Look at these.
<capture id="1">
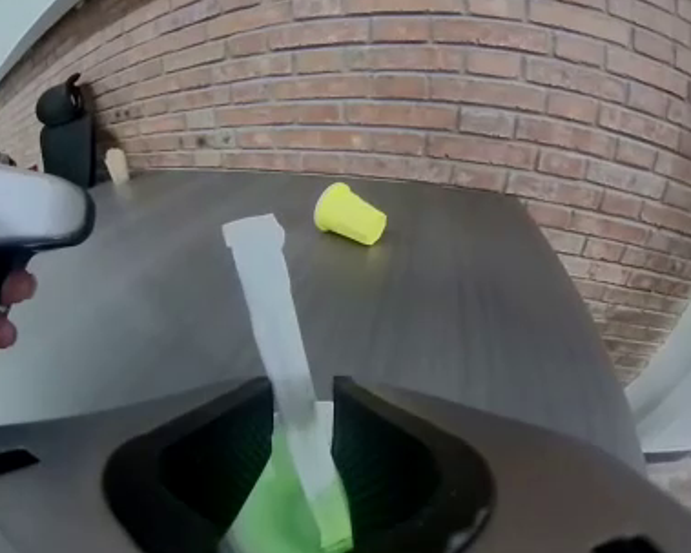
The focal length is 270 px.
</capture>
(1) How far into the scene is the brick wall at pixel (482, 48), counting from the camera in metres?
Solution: approximately 0.398 m
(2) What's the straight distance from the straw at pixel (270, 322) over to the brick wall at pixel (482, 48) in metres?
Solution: approximately 0.601 m
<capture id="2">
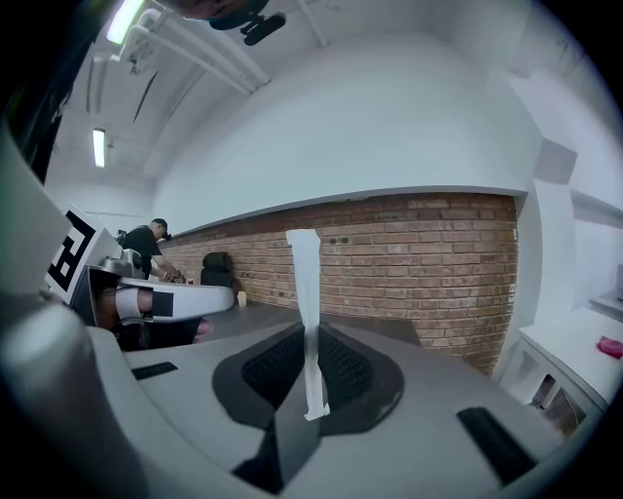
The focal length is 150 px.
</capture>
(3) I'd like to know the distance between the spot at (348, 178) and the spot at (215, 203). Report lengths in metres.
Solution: approximately 1.100 m
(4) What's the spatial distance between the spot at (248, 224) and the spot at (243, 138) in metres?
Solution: approximately 0.717 m
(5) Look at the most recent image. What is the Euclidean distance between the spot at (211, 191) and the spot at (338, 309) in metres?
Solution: approximately 1.414 m
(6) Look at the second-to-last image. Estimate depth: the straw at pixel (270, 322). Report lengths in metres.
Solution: approximately 0.100 m
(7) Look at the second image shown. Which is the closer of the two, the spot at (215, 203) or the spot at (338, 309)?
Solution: the spot at (338, 309)
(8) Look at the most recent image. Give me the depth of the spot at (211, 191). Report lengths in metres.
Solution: approximately 1.138 m
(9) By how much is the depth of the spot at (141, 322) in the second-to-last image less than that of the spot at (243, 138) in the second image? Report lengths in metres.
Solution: 0.730 m
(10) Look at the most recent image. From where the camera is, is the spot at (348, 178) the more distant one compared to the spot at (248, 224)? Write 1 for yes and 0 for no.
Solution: 0
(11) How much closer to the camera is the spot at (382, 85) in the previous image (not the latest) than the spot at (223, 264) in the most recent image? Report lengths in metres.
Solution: 0.589 m
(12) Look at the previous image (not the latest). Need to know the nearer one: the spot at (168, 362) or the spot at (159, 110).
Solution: the spot at (168, 362)
